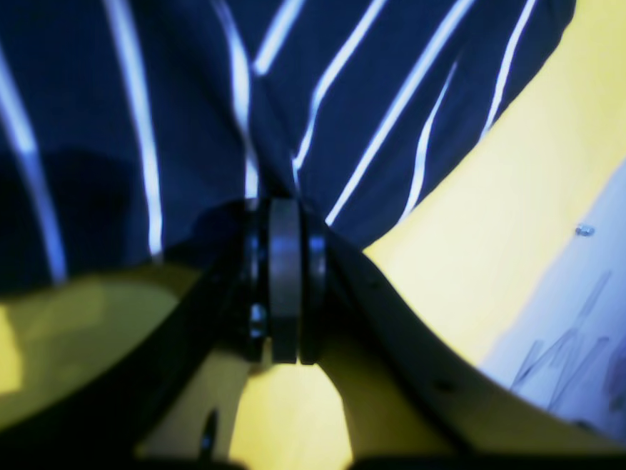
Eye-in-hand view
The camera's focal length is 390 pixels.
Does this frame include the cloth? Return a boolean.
true
